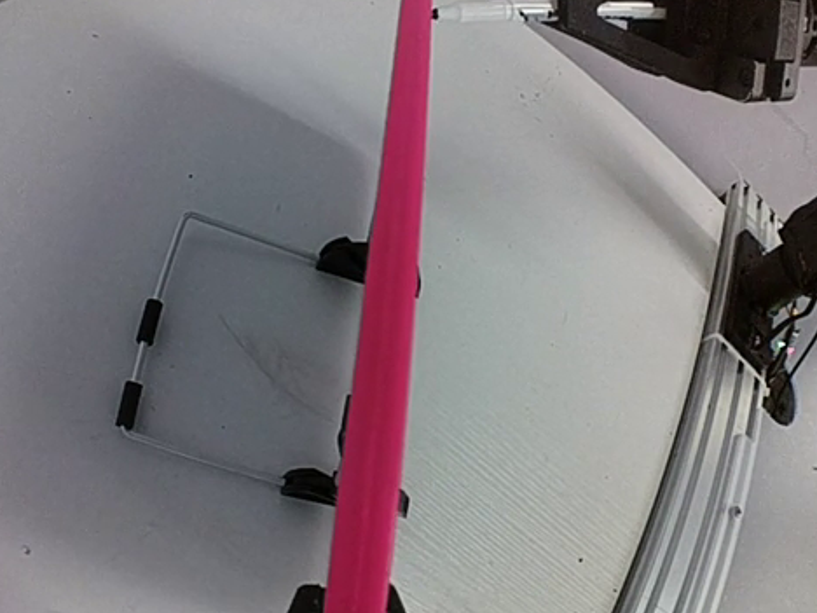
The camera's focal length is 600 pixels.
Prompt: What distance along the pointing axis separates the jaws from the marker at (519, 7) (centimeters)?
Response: 15.7 cm

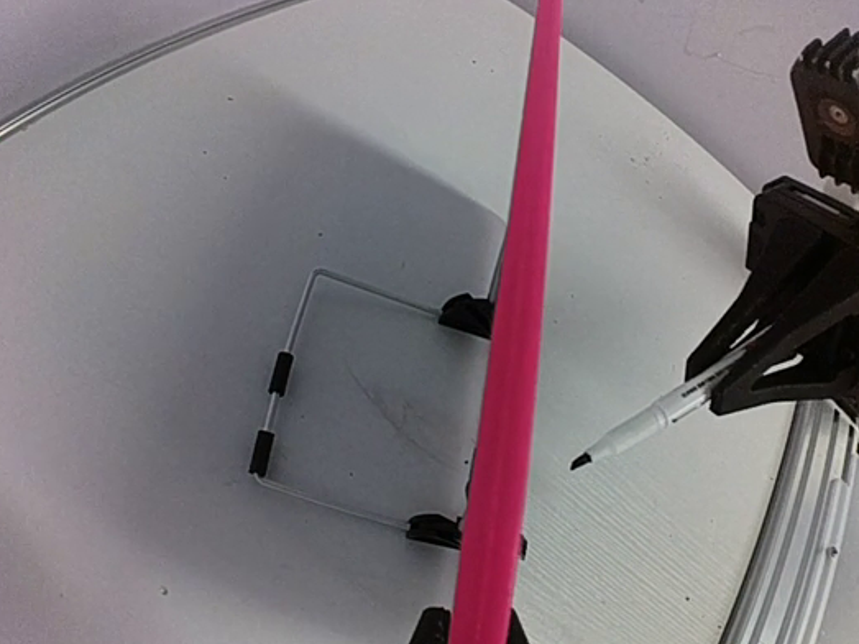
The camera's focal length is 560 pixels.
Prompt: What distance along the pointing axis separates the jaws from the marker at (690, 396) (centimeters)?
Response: 9.1 cm

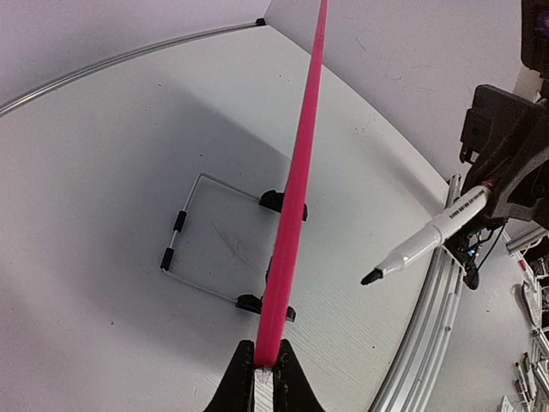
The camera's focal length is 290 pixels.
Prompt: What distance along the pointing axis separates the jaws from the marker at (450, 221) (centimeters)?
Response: 2.1 cm

